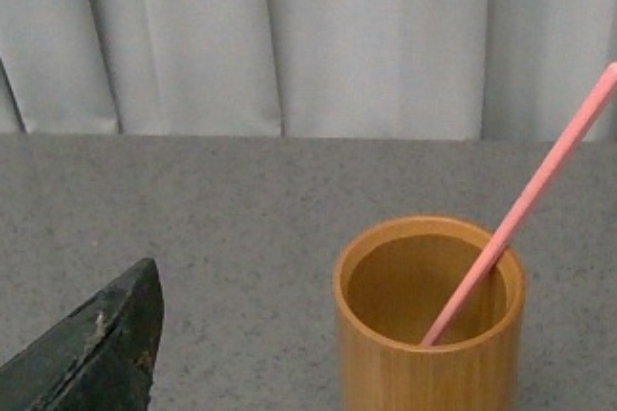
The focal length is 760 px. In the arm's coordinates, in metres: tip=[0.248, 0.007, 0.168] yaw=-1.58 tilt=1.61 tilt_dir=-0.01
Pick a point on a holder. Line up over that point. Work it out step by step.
Holder: pixel (428, 381)
Spot straight below the gripper: below the picture
Offset right in the picture ≈ -0.001 m
Offset up in the picture ≈ 0.135 m
Picture right, in the arm's axes = (cos(yaw), sin(yaw)) = (cos(-1.58), sin(-1.58)) = (-0.009, -1.000)
Picture up, in the arm's axes = (-sin(yaw), cos(yaw)) = (1.000, -0.009)
Move = offset right × picture right + offset up × picture up = -0.001 × (-0.009, -1.000) + 0.135 × (1.000, -0.009) = (0.135, 0.000) m
New position = tip + move = (0.248, 0.007) + (0.135, 0.000) = (0.383, 0.007) m
Length of the move = √(0.135² + 0.000²) = 0.135 m
Already lined up (within 0.02 m)? 0.135 ≥ 0.02, so no
